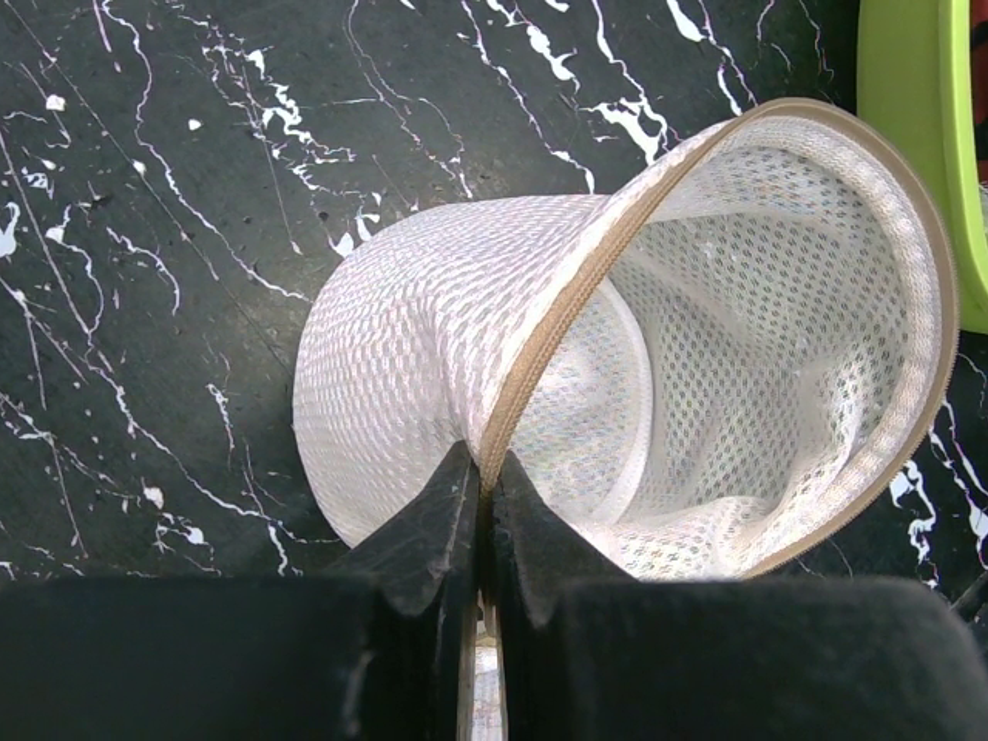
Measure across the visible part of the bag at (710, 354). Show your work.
Real size ≈ 21.8 cm
Endpoints: (309, 481), (953, 278)
Apparent size = sqrt((953 - 309)^2 + (481 - 278)^2) = 675 px
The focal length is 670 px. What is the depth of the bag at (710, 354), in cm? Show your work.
Distance from the camera = focal length * real size / apparent size = 670 * 21.8 / 675 = 21.6 cm
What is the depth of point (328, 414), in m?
0.228
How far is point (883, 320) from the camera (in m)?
0.181
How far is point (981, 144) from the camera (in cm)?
28.5
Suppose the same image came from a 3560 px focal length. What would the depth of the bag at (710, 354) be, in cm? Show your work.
Distance from the camera = focal length * real size / apparent size = 3560 * 21.8 / 675 = 115.0 cm
